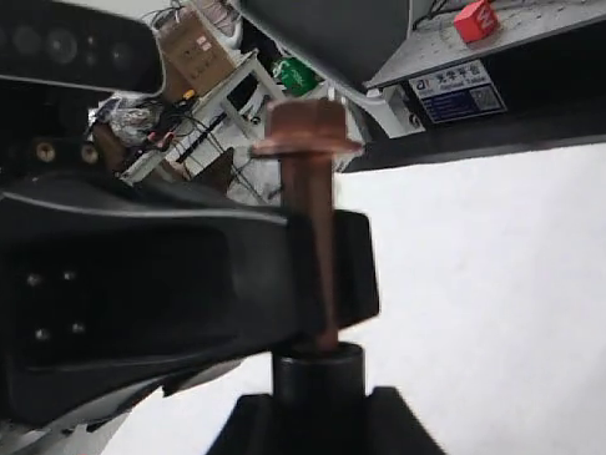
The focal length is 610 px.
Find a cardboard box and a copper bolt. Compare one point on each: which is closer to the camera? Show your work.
Cardboard box: pixel (191, 49), depth ≈ 272.3 cm
Copper bolt: pixel (307, 130), depth ≈ 10.2 cm
Comparison: 10.2 < 272.3
Closer: copper bolt
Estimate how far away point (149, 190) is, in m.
0.14
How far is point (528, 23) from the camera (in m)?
0.69
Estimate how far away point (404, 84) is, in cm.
84.0
